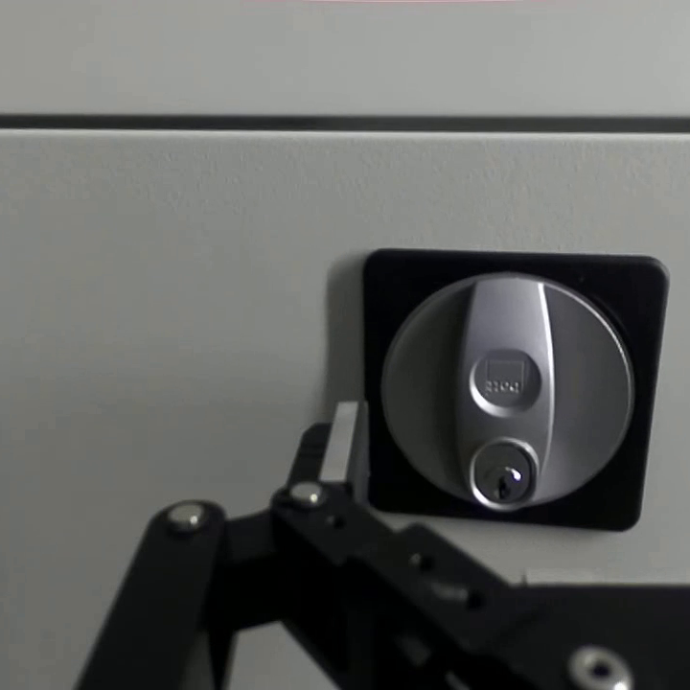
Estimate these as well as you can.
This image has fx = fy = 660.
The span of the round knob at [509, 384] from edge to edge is 7.8 centimeters.
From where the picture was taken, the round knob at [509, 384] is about 19.7 centimeters away.
